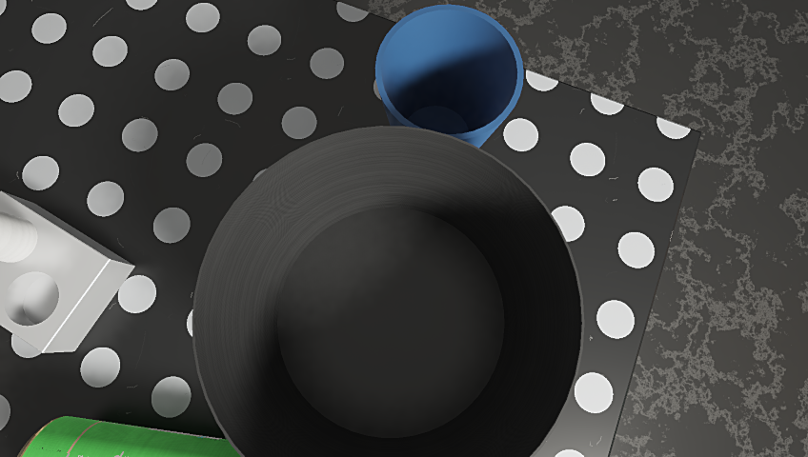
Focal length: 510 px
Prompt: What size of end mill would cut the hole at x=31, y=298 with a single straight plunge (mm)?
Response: 30mm

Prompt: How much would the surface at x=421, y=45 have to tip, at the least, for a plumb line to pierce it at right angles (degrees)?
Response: 83°

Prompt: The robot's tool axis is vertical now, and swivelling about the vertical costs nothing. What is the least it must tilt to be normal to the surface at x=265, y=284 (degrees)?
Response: 83°

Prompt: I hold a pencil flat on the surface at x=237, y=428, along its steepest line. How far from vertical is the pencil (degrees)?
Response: 2°

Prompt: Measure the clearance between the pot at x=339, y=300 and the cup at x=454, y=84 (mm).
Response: 5mm

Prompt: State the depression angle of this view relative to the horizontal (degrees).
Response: 78°

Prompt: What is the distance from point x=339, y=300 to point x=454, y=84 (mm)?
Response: 149mm

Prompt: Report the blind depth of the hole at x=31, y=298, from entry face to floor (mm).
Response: 15mm

